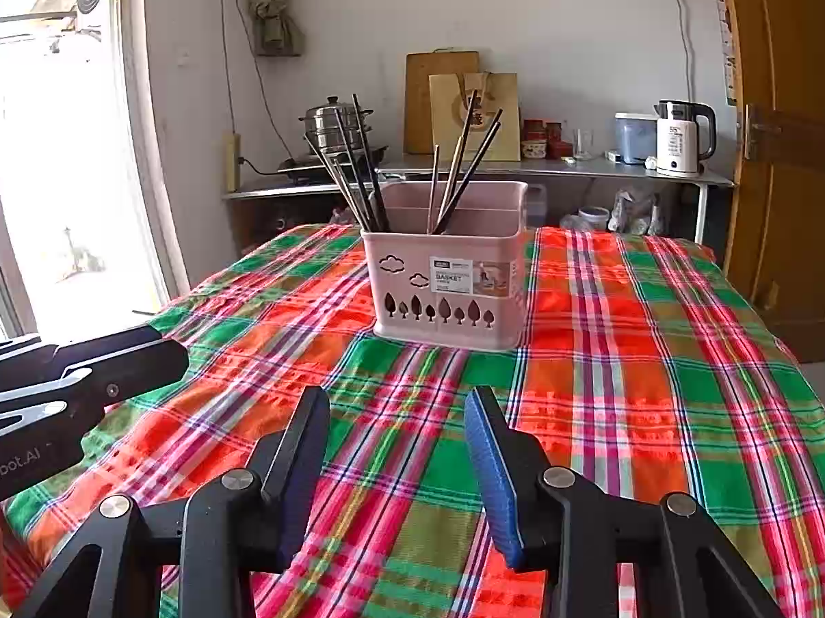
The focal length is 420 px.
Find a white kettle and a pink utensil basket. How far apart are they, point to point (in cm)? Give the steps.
White kettle: pixel (680, 138), depth ≈ 99.0 cm
Pink utensil basket: pixel (451, 299), depth ≈ 38.0 cm
Gap in the image plane ≈ 93.6 cm
Depth gap = 99.0 - 38.0 = 61.0 cm
Total distance = sqrt(gap in the image plane^2 + depth gap^2) = sqrt(93.6^2 + 61.0^2) = 111.7 cm
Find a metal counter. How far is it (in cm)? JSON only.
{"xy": [603, 169], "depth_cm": 118.2}
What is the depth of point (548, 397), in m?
0.31
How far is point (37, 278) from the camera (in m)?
2.71
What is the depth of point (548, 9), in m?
1.31
